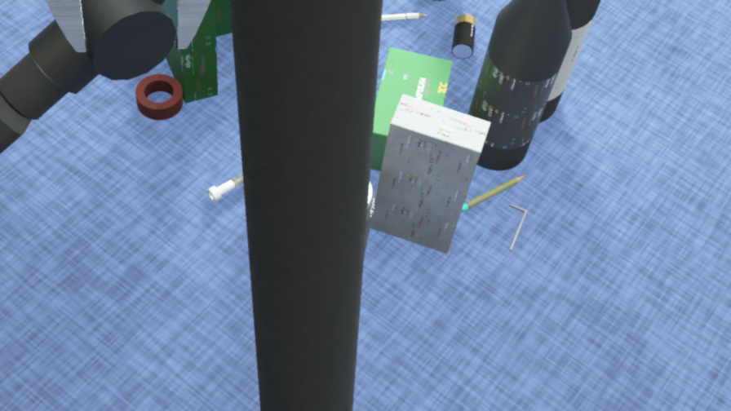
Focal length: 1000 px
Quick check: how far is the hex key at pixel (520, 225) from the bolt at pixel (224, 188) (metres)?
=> 0.32 m
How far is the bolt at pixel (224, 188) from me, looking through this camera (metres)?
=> 1.04 m
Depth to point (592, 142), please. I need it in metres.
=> 1.14 m
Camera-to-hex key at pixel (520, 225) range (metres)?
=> 1.06 m
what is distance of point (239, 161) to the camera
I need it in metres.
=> 1.08 m
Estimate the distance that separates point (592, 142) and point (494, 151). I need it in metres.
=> 0.14 m
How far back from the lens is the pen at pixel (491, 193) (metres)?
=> 1.08 m
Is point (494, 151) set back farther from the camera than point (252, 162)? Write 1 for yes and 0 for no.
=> 1
